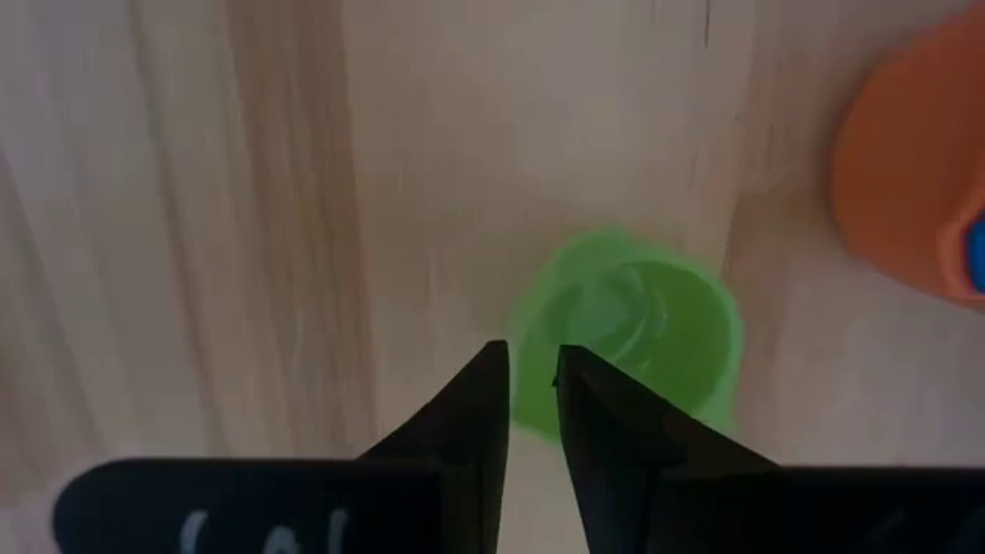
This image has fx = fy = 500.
Lateral shift needed to align the end effector with the green measuring cup at (631, 339), in centimeters? -> 3.1 cm to the right
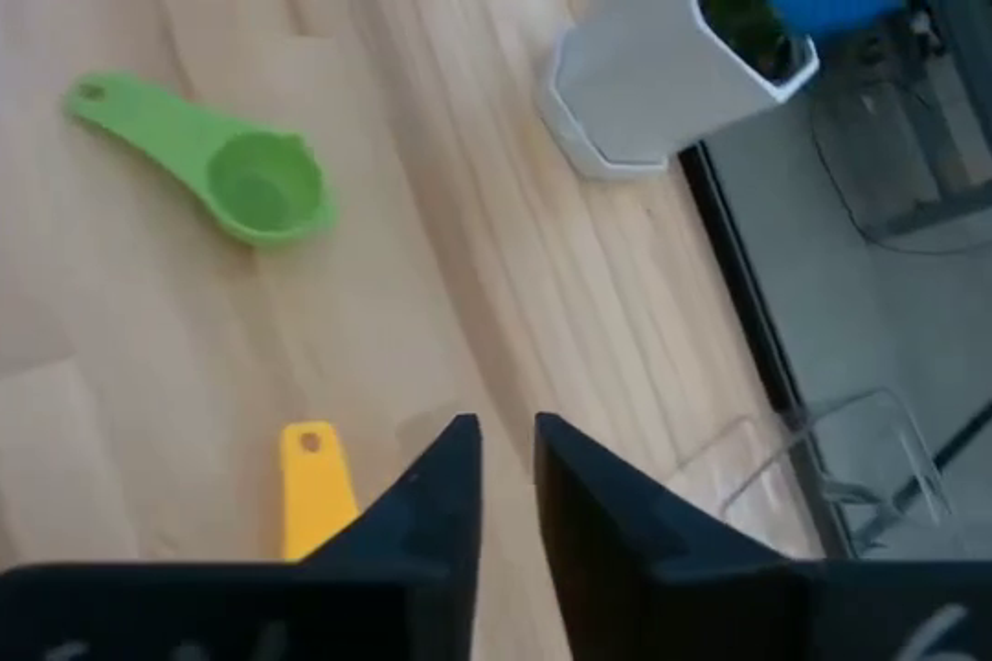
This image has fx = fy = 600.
Lateral shift needed to align the end effector with the yellow cup, in centimeters? -> 8.0 cm to the left
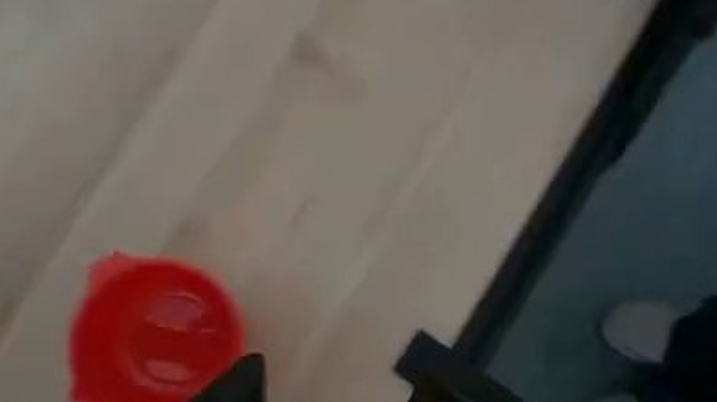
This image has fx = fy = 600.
Lateral shift needed to align the end effector with the red cup at (154, 335), in centimeters? -> 7.9 cm to the left
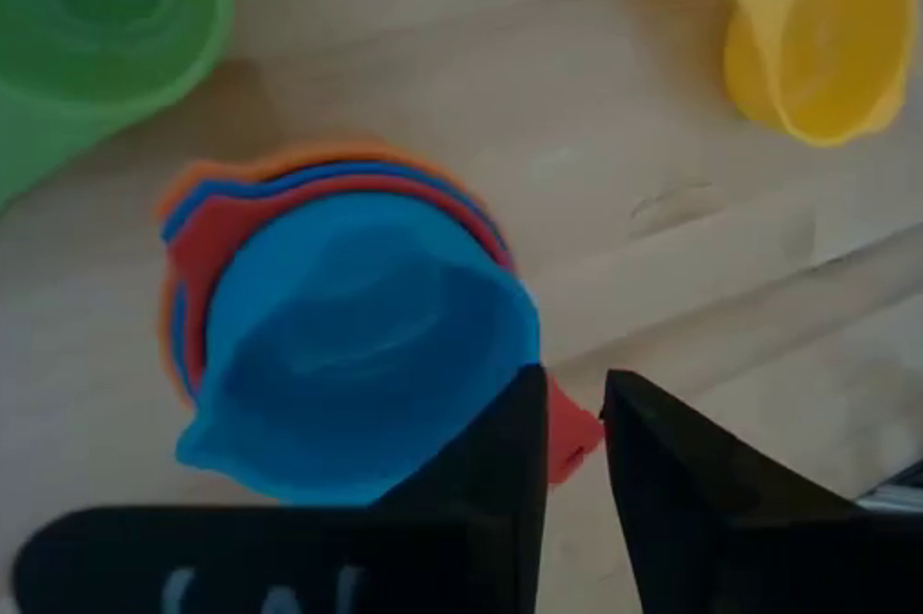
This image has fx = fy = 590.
Lateral shift needed to align the end effector with the light blue cup at (353, 346), in centimeters? -> 5.4 cm to the left
